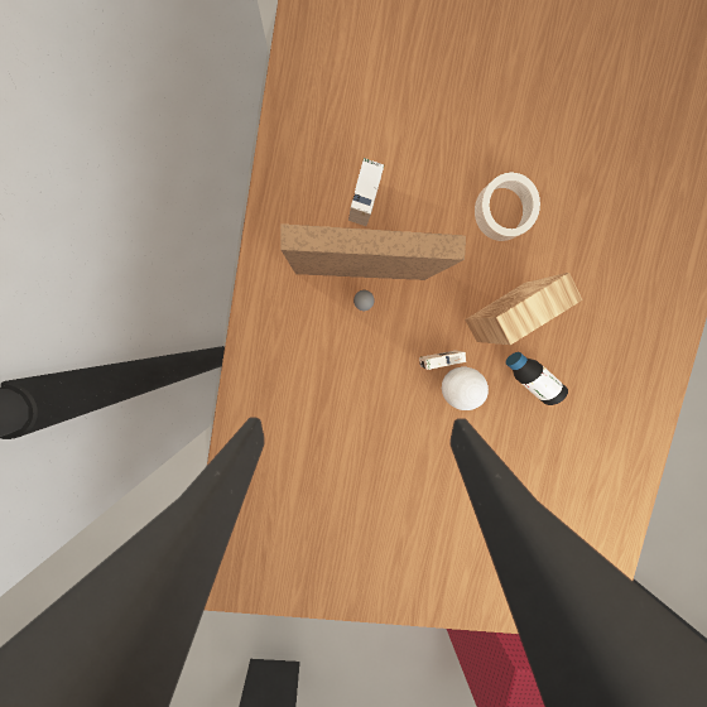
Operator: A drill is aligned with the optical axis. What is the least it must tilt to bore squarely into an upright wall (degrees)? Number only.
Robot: 83
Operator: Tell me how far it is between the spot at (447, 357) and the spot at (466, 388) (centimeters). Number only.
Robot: 6
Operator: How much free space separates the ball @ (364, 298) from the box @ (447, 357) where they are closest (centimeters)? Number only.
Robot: 12
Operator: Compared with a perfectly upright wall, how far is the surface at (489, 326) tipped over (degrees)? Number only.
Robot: 0
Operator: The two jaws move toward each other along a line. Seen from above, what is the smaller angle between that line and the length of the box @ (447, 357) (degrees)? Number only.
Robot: 10
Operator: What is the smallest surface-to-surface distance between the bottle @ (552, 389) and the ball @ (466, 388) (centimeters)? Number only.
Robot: 6
